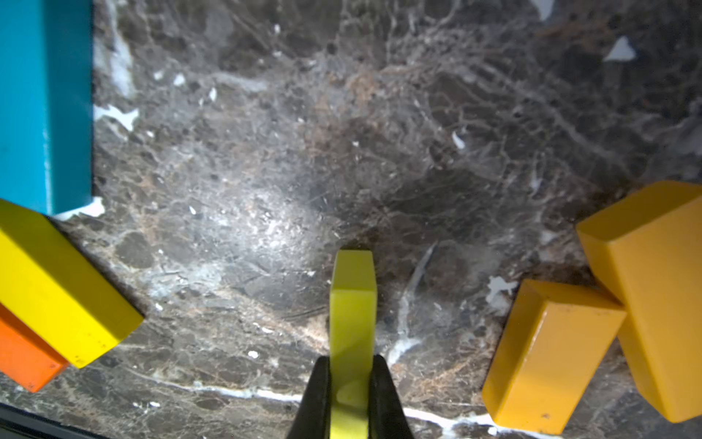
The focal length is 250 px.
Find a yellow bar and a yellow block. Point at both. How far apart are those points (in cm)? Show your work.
Yellow bar: at (347, 334), depth ≈ 7.1 cm
Yellow block: at (62, 313), depth ≈ 10.0 cm
Offset across the image ≈ 11.7 cm
Depth offset = 10.0 − 7.1 = 2.9 cm
Total distance = √(offset across the image² + depth offset²) = √(11.7² + 2.9²) = 12.1 cm
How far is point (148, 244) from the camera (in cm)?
10.4
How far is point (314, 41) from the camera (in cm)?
7.7
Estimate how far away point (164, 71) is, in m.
0.083
